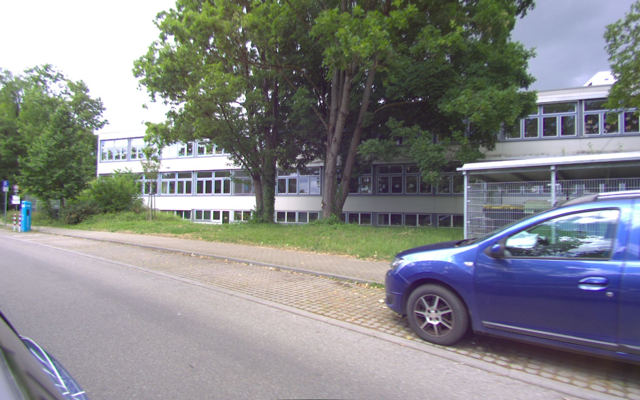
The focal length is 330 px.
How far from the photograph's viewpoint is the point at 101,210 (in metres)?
24.0

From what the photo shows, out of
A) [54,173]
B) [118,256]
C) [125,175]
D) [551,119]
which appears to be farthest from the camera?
[125,175]

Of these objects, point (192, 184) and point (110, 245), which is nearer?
point (110, 245)

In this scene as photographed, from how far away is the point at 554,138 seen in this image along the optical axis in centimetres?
2296

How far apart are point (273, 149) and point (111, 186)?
15.6 meters

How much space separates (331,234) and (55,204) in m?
23.6

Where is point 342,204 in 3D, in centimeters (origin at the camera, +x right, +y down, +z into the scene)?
(143, 26, 1740)

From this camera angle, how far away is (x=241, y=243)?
11868 millimetres

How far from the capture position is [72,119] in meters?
24.4

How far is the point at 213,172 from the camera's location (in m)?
33.2

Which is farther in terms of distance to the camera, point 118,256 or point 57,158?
point 57,158

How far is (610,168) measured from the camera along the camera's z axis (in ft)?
27.2

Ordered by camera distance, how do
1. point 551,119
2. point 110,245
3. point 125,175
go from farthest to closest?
point 125,175 > point 551,119 > point 110,245

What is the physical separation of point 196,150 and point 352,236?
85.1ft

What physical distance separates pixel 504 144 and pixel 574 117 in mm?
4988

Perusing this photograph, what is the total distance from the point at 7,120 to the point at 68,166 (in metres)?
28.5

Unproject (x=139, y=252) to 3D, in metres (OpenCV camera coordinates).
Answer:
(-5.65, 1.67, 10.68)

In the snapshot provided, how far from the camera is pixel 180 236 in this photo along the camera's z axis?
1473 centimetres

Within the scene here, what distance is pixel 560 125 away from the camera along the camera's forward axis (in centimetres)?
2294

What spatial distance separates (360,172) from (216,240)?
9440 mm

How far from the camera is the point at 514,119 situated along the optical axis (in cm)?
1334

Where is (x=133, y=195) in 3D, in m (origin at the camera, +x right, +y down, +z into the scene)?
(-14.87, -0.24, 27.24)

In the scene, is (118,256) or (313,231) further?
(313,231)
